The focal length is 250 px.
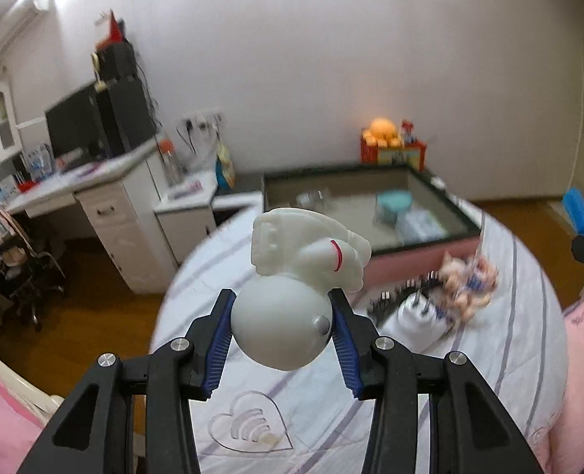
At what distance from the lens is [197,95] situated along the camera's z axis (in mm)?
1133

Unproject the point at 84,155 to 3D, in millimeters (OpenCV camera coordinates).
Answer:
(-1290, -507, 1135)

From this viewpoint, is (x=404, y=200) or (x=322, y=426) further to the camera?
(x=404, y=200)

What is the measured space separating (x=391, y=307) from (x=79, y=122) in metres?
1.65

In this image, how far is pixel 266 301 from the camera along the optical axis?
0.09 metres

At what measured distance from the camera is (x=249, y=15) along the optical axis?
2.934 feet

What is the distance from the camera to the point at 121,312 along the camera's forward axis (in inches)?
44.38

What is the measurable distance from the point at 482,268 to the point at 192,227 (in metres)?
1.17

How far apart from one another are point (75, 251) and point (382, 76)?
2.65 meters

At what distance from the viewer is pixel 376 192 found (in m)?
0.46

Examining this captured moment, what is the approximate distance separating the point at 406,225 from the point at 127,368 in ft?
1.11

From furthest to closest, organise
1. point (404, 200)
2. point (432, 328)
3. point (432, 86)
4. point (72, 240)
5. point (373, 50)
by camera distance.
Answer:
point (72, 240) > point (432, 86) > point (373, 50) > point (404, 200) > point (432, 328)

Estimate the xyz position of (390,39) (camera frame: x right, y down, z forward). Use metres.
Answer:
(0.545, -1.045, 0.978)

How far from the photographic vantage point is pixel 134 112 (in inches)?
38.34

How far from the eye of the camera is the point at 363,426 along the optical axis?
0.16 meters

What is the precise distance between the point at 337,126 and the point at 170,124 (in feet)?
3.07

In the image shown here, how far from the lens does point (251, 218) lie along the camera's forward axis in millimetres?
431

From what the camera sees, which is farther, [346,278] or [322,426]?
[322,426]

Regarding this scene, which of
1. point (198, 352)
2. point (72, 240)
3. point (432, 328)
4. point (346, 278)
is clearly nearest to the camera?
point (198, 352)

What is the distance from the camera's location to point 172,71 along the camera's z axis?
103.1 cm

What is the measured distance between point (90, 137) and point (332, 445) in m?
1.61

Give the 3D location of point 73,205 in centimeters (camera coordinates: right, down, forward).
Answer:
(-176.6, -24.1, 149.3)

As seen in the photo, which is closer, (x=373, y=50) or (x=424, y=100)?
(x=373, y=50)
